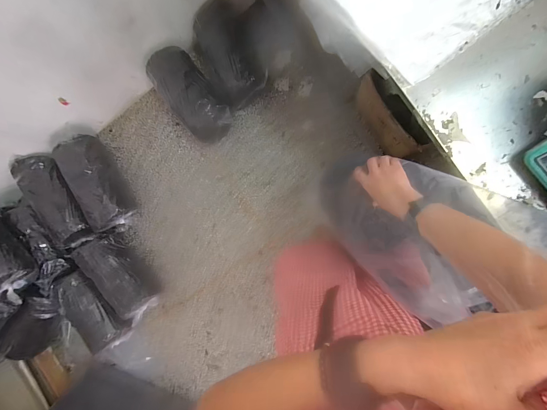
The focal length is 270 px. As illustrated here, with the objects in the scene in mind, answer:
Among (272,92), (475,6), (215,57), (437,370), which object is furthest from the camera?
(272,92)

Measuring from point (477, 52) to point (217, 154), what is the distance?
102.9 cm

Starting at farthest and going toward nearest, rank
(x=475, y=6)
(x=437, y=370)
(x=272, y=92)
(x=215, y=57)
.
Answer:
1. (x=272, y=92)
2. (x=215, y=57)
3. (x=475, y=6)
4. (x=437, y=370)

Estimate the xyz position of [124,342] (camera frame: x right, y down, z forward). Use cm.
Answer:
(-72.9, 67.4, 131.2)

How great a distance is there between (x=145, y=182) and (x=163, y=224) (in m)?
0.227

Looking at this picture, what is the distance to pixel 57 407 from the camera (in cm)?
114.6

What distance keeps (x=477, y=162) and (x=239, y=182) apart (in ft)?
3.127

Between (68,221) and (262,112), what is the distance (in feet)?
3.249

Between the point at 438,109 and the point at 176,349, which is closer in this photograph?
the point at 438,109

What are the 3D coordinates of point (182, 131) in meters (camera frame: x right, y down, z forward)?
(-0.447, -0.361, 1.312)

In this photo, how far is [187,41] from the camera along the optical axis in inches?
46.88

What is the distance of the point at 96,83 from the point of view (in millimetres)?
1168

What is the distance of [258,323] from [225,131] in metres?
0.941

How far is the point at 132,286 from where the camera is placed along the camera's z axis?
1.205 meters

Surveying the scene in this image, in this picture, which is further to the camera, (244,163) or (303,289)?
(244,163)

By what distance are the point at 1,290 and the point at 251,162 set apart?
1124 millimetres

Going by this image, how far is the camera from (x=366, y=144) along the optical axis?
116.7 centimetres

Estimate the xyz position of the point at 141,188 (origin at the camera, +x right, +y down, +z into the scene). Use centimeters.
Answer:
(-66.9, -8.3, 135.5)

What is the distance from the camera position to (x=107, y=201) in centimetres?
118.6

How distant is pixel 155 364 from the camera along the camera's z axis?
135.6cm

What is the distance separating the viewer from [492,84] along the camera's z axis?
0.534 metres

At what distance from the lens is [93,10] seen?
0.893 meters
